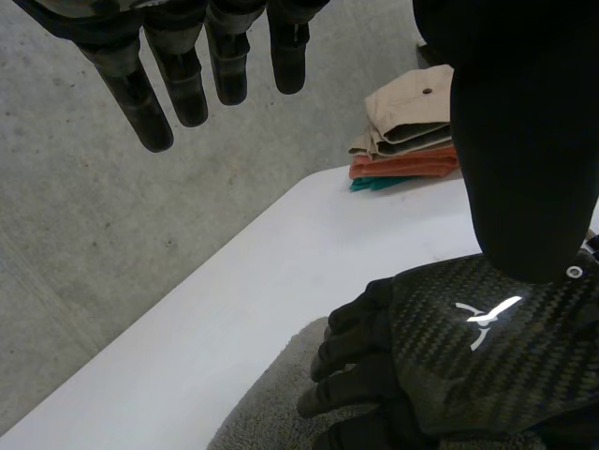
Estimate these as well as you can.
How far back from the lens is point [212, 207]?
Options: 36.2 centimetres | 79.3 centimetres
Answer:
79.3 centimetres
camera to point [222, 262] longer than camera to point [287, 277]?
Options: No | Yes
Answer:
Yes
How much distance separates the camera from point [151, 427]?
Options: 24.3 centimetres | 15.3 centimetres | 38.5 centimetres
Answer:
38.5 centimetres
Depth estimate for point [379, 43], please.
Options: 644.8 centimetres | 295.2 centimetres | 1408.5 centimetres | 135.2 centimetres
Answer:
135.2 centimetres
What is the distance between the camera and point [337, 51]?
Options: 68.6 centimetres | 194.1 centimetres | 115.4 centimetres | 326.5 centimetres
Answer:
115.4 centimetres
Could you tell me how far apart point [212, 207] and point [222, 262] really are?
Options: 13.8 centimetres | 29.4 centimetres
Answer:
13.8 centimetres
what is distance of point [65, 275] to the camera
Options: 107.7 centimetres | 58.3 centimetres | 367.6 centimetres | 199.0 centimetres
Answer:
58.3 centimetres
